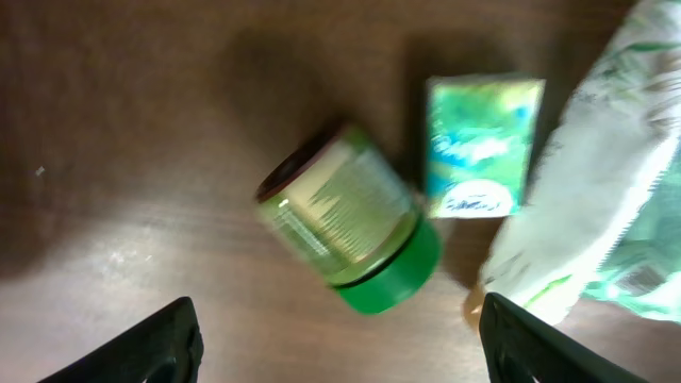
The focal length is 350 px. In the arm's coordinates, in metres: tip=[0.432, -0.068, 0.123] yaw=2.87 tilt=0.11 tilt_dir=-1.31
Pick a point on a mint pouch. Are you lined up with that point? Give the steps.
Mint pouch: pixel (483, 106)
Spot straight below the gripper: (348, 213)
Error right in the picture ≈ 0.062 m
Error up in the picture ≈ 0.046 m
Picture right, in the arm's axes = (cos(yaw), sin(yaw)) = (cos(2.87), sin(2.87)) = (-0.963, 0.268)
Picture up, in the arm's axes = (-sin(yaw), cos(yaw)) = (-0.268, -0.963)
Move = error right × picture right + error up × picture up = 0.062 × (-0.963, 0.268) + 0.046 × (-0.268, -0.963) = (-0.072, -0.028) m
Goal = tip + move = (0.432, -0.068) + (-0.072, -0.028) = (0.360, -0.096) m
Distance to move = √((-0.072)² + (-0.028)²) = 0.077 m
Lined up (within 0.02 m)? 0.077 ≥ 0.02, so no
